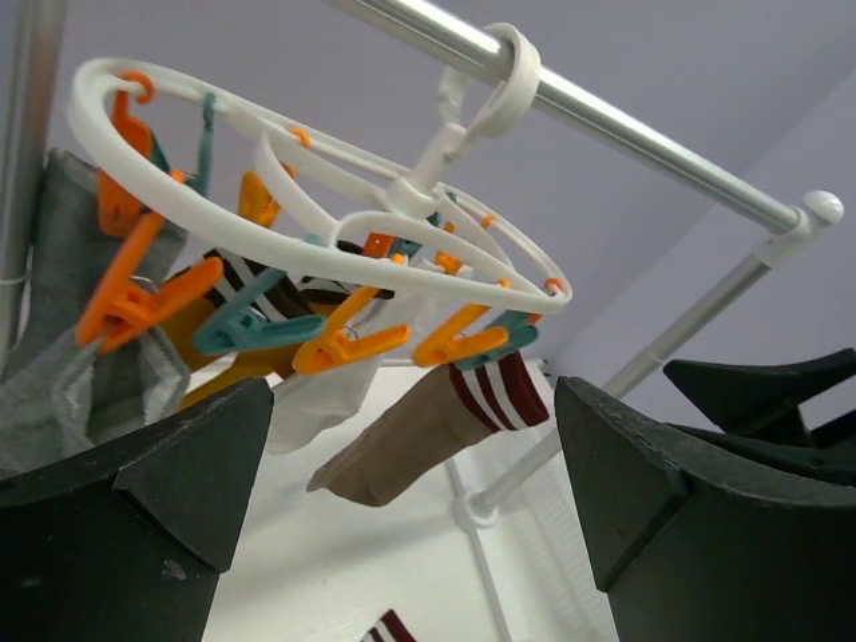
Prompt: Judging sizes from this photo as if everything were the same distance away, would you overestimate or underestimate the size of the sock located at x=452, y=408 relative to the orange clip located at x=123, y=310?
Response: Underestimate.

Prompt: If you number the objects in this photo along a horizontal line so that the sock located at x=452, y=408 gets a larger number than the orange clip located at x=123, y=310, do you start counting from the left or right?
Response: Left.

Prompt: If you slide a sheet of paper down over the printed photo from its top edge, which of the sock located at x=452, y=408 or the orange clip located at x=123, y=310 gets hidden first?
Response: The orange clip.

Prompt: A lid slides in horizontally and hides the sock located at x=452, y=408 only after hiding the orange clip located at x=123, y=310. From which side of the image does it enter: right or left?
Response: Left.

Prompt: Suppose the picture is drawn on a screen starting at its bottom row. Which shows up first, the orange clip located at x=123, y=310 or the sock located at x=452, y=408?
Response: The sock.

